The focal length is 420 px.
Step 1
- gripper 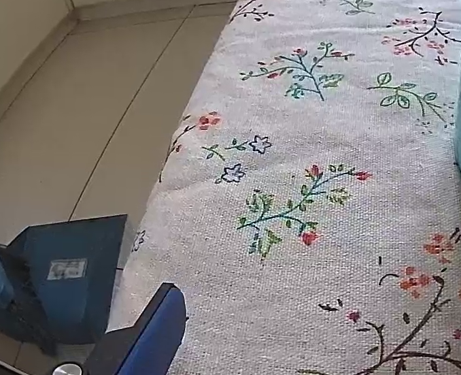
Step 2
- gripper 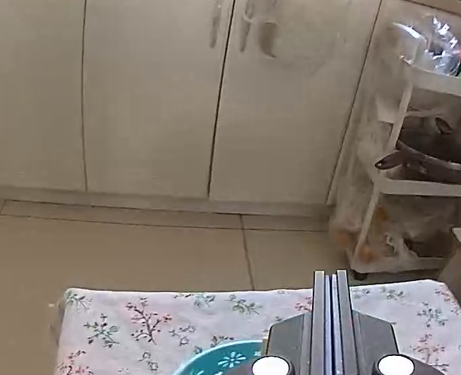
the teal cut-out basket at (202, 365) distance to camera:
24.8 cm
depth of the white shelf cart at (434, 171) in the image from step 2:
93.4 cm
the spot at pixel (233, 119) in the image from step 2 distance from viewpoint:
111.1 cm
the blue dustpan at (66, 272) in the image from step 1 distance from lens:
67.3 cm
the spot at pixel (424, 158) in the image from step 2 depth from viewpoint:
92.7 cm
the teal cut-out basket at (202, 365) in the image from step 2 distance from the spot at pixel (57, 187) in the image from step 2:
109.1 cm
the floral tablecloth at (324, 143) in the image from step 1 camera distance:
16.8 cm
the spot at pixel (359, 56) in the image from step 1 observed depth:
19.8 cm
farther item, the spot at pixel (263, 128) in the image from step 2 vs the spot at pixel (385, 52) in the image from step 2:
the spot at pixel (263, 128) in the image from step 2
